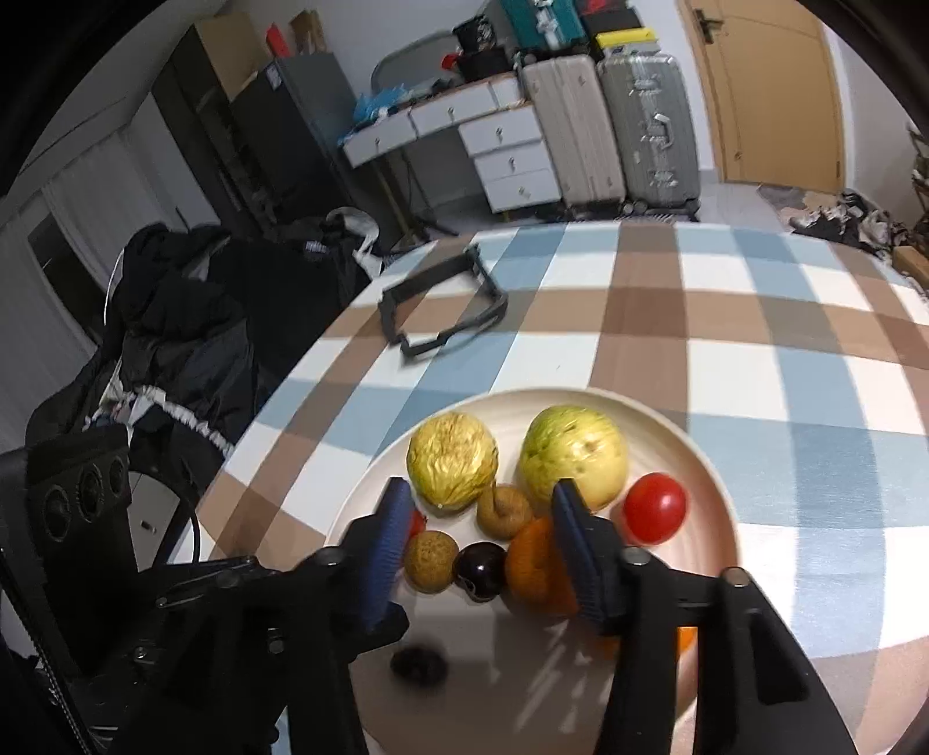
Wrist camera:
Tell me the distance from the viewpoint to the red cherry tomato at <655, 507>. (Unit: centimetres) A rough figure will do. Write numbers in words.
Thirteen centimetres.
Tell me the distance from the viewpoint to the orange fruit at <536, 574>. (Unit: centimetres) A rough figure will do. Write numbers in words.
Twelve centimetres.
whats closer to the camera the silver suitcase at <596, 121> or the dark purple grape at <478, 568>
The dark purple grape.
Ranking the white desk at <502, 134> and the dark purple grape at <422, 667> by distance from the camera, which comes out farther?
The white desk.
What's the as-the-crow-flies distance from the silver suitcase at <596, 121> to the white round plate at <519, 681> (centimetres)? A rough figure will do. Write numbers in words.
One hundred sixty-four centimetres.
